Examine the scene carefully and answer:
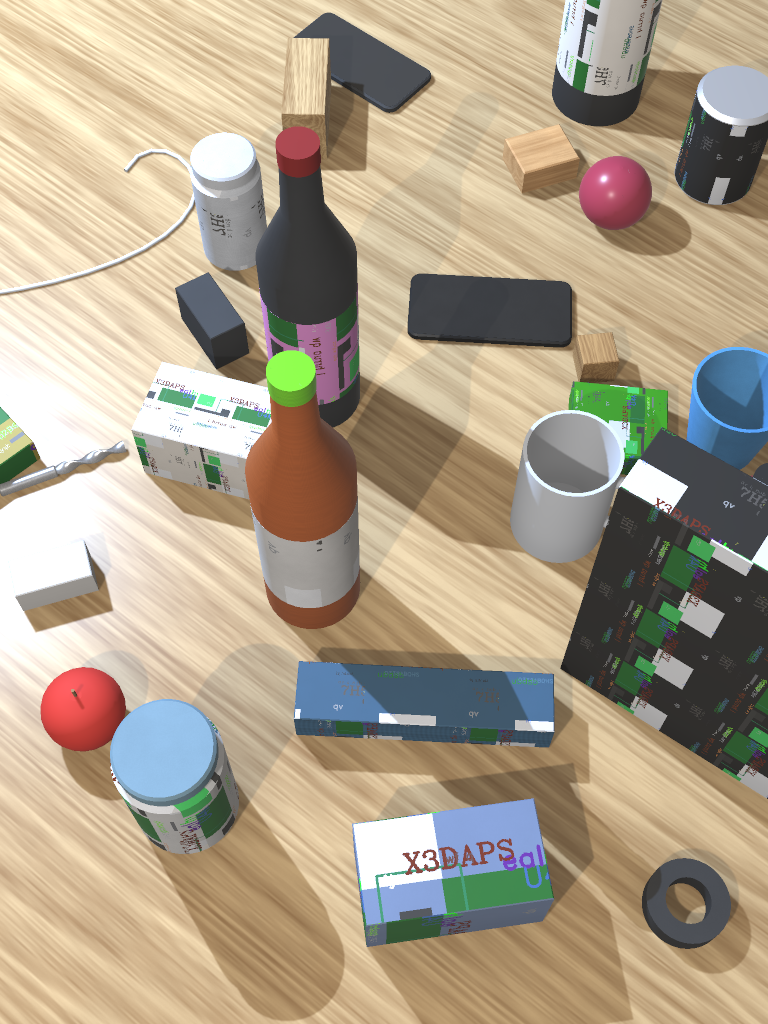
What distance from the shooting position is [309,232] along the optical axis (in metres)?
0.926

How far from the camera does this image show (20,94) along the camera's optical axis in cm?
131.0

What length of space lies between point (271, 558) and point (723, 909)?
40.2cm

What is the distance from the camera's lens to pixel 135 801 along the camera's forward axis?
84.9cm

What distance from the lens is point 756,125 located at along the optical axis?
115.0 centimetres

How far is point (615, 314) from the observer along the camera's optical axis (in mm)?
1180

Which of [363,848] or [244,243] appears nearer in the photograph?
[363,848]

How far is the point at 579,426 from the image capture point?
3.320 ft

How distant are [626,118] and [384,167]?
0.249 meters

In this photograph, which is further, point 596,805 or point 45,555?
point 45,555

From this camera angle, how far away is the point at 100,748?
0.983 m

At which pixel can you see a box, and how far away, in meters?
[200,428], 1.039 meters

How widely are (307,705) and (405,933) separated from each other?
17.7 cm

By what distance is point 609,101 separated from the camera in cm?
126.3

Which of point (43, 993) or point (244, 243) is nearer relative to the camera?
point (43, 993)

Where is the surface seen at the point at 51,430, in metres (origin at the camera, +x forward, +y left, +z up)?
(1.119, 0.286, 0.070)

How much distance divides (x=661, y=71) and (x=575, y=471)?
0.506m

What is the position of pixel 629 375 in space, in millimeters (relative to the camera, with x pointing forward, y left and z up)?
(1148, -216, 120)
